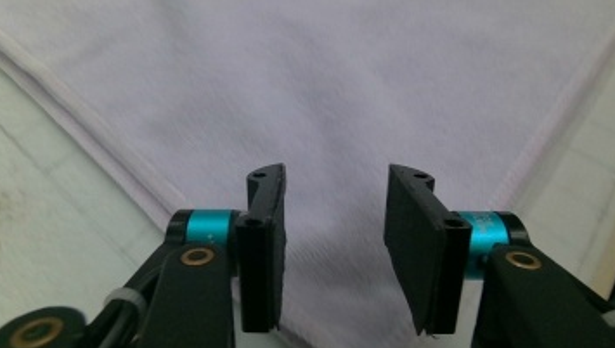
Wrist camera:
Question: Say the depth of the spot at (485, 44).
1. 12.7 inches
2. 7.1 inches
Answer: 2

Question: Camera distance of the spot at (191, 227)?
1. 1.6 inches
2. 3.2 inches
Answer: 2

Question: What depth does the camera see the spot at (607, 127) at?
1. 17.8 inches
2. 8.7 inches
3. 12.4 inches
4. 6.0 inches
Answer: 4

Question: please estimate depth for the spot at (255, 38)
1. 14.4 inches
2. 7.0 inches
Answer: 2

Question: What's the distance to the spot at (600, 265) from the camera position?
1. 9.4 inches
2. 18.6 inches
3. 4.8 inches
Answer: 3

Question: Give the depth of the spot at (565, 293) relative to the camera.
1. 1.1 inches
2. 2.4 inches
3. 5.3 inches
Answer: 2

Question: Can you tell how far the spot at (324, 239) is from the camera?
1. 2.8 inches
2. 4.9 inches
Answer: 2

